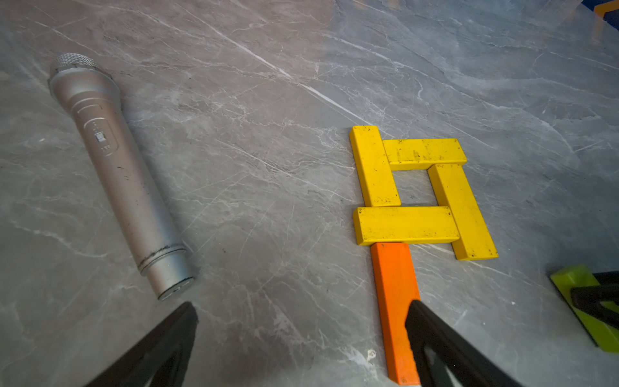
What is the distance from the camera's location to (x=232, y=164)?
219 mm

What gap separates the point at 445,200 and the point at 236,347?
21.9cm

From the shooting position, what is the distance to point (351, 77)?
0.977ft

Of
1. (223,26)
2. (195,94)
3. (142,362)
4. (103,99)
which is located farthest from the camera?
(223,26)

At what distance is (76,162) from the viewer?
204mm

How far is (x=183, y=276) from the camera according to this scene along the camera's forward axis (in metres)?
0.15

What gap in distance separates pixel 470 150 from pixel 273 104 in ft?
0.80

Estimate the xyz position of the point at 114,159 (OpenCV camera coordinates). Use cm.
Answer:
(-14.9, -2.2, 17.1)

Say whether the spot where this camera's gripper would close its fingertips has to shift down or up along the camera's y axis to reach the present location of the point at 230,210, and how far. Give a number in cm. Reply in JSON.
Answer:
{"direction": "up", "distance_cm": 3.2}

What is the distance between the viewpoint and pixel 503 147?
26.8cm

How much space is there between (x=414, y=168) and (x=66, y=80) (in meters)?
0.34

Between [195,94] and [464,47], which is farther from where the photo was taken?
[464,47]

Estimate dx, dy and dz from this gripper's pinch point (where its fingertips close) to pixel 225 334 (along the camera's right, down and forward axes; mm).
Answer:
(-57, 48, 63)

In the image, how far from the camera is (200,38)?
301mm

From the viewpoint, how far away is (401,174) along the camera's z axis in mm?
235

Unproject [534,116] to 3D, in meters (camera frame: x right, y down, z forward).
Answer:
(0.321, -0.095, 0.300)

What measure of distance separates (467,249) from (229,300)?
205 millimetres

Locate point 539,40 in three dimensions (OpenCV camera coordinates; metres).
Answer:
(0.434, -0.256, 0.397)

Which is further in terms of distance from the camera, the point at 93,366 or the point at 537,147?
the point at 537,147

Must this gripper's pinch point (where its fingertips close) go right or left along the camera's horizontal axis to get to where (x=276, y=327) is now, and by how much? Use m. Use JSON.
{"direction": "left", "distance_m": 0.020}

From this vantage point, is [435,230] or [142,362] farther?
[435,230]

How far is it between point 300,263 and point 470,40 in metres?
0.46

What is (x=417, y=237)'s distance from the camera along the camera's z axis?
0.624 feet

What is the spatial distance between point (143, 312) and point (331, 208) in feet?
0.55

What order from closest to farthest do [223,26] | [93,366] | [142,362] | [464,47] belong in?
[142,362] → [93,366] → [223,26] → [464,47]

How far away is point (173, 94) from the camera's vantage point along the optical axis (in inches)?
9.91

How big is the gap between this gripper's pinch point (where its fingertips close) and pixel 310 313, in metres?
0.08
